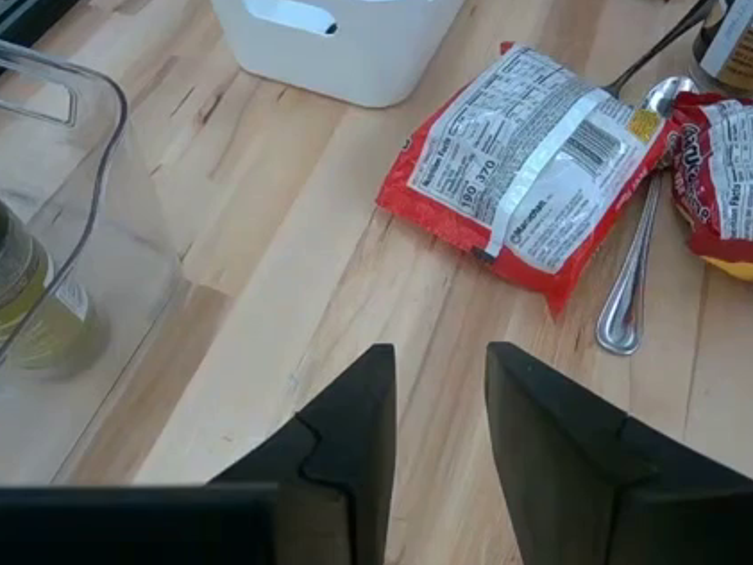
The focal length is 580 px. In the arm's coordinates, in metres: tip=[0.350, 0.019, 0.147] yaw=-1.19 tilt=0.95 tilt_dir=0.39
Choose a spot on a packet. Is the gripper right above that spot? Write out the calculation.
Packet: pixel (521, 167)
Going straight down, the gripper lands at: (426, 529)
Error right in the picture: about 0.049 m
Error up in the picture: about 0.152 m
Picture right, in the arm's axes = (cos(yaw), sin(yaw)) = (cos(-1.19), sin(-1.19)) = (0.372, -0.928)
Picture up, in the arm's axes = (-sin(yaw), cos(yaw)) = (0.928, 0.372)
Move = error right * picture right + error up * picture up = 0.049 * (0.372, -0.928) + 0.152 * (0.928, 0.372) = (0.159, 0.011) m
Target = tip + move = (0.350, 0.019) + (0.159, 0.011) = (0.509, 0.030) m
Length of the move = sqrt(0.159^2 + 0.011^2) = 0.159 m
Lined up (within 0.02 m)? 0.159 >= 0.02, so no
